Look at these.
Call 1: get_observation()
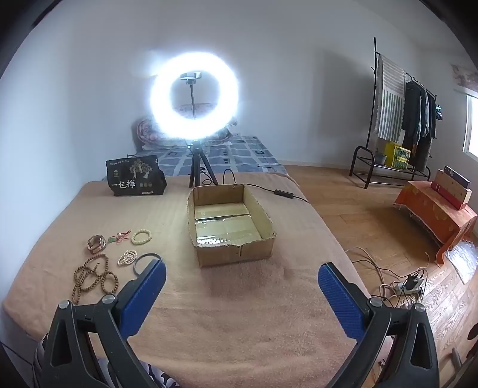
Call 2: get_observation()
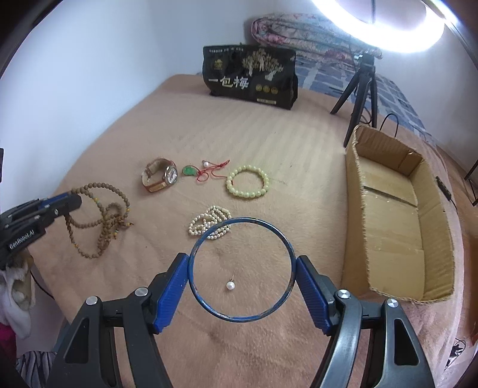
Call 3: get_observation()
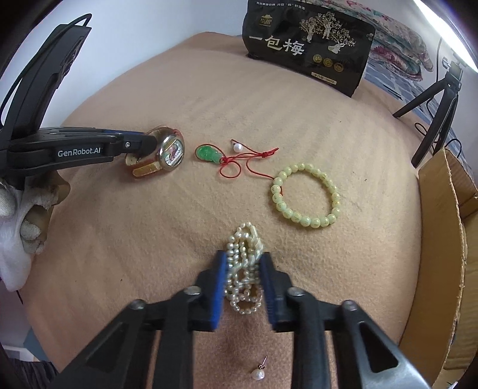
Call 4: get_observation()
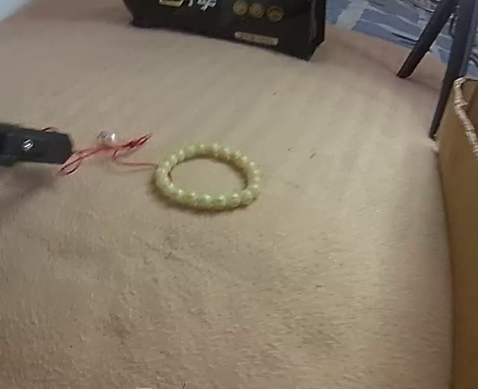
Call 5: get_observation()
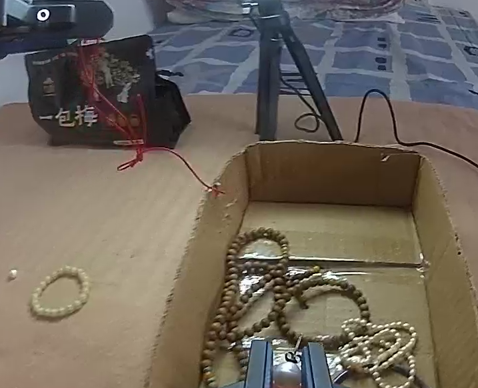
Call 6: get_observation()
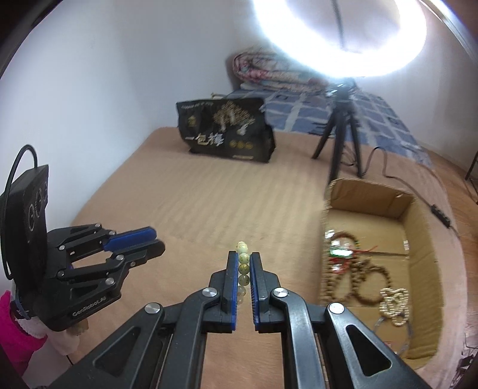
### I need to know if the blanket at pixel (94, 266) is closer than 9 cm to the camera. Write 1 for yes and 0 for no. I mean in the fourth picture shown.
0

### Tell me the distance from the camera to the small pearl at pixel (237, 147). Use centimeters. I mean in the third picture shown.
16.0 cm.

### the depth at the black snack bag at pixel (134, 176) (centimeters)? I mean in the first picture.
58.8 cm.

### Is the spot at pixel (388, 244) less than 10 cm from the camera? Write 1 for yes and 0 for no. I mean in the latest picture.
0

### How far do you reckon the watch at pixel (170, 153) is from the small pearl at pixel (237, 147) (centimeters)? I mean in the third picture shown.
6.0 cm.

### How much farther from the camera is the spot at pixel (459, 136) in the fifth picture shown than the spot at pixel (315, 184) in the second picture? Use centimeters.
21.5 cm.

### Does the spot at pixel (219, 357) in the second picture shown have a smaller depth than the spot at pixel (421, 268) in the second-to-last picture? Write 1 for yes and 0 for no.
1

